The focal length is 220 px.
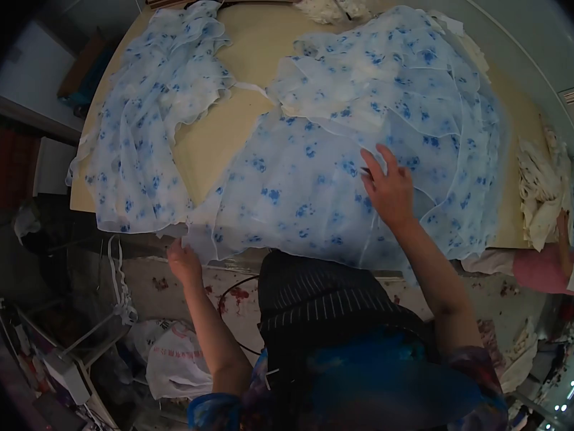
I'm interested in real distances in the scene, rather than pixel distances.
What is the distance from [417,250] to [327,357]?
0.864 ft

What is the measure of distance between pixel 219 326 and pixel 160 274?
3.644 feet

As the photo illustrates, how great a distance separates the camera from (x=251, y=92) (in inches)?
23.17

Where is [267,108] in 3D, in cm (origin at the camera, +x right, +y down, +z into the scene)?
(-6.1, -31.0, 58.5)

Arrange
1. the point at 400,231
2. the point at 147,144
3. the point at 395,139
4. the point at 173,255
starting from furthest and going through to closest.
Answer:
the point at 147,144, the point at 173,255, the point at 395,139, the point at 400,231

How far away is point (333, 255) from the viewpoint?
611 mm

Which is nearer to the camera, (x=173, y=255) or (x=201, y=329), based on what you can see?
(x=201, y=329)

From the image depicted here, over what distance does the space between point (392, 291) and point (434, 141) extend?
1.17 m

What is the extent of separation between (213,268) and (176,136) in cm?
91.2

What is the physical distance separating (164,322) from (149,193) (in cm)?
110.5

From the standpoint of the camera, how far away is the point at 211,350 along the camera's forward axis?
1.184 feet

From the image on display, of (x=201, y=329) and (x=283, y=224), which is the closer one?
(x=201, y=329)

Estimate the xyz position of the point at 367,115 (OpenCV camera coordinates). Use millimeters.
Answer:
(176, -224, 431)

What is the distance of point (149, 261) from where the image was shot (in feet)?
4.05

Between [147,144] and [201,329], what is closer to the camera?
[201,329]

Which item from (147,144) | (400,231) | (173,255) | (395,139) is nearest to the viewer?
(400,231)

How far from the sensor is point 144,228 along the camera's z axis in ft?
1.79

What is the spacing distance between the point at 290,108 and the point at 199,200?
332 millimetres

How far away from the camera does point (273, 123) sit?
54.9 cm

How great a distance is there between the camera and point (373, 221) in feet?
1.60

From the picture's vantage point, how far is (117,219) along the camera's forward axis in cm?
54.2

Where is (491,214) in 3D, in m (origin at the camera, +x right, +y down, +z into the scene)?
(0.730, -0.012, 0.534)

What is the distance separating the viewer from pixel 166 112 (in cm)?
53.3
